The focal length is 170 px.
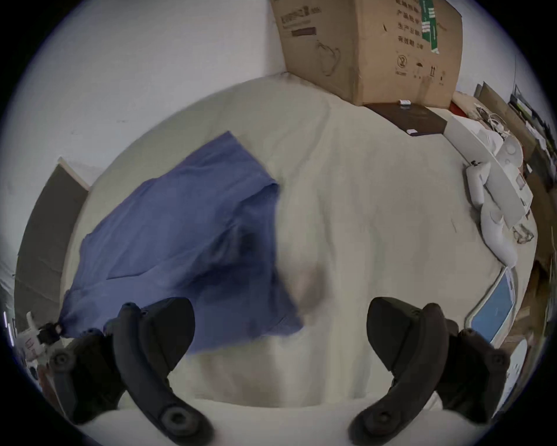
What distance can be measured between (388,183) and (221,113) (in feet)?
1.600

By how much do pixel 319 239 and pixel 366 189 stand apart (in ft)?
0.318

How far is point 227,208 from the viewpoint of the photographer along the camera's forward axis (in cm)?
20.8

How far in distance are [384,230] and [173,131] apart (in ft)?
2.227

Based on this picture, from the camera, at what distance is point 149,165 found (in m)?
0.368

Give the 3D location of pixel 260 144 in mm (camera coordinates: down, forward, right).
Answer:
(-143, 282, -32)

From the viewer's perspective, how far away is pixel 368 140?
24.5 cm

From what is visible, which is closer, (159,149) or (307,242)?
(307,242)

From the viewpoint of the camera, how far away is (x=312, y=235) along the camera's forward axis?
0.181 metres

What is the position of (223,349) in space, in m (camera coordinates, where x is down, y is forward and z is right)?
(0.132, 0.135, -0.058)

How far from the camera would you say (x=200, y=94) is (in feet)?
2.011

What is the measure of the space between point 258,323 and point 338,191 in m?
0.179

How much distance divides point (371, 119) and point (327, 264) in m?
0.328

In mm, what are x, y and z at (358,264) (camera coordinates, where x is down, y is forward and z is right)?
(43, 156, 83)

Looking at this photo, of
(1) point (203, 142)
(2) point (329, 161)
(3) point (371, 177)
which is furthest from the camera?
(1) point (203, 142)

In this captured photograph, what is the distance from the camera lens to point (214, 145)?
0.975 ft

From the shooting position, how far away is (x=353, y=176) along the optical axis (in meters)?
0.210

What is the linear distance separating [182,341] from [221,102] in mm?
691

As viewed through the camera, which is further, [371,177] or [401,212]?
[371,177]

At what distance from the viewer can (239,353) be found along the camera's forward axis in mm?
131

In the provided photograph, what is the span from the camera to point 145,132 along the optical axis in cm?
63.9

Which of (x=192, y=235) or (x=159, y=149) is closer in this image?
(x=192, y=235)

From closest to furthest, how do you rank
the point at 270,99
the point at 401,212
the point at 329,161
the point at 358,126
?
the point at 401,212
the point at 329,161
the point at 358,126
the point at 270,99
